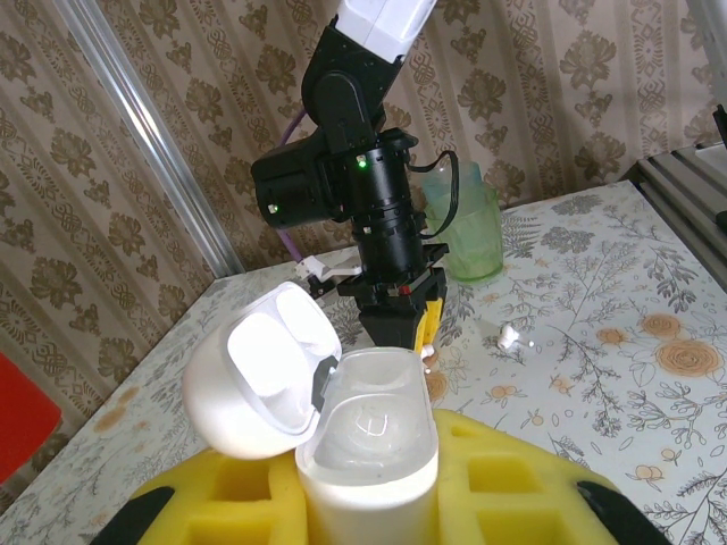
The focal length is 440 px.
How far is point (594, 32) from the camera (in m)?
0.565
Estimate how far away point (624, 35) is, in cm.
56.1
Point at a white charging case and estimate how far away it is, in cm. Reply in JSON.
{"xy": [369, 449], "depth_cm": 6.2}
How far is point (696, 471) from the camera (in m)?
0.258
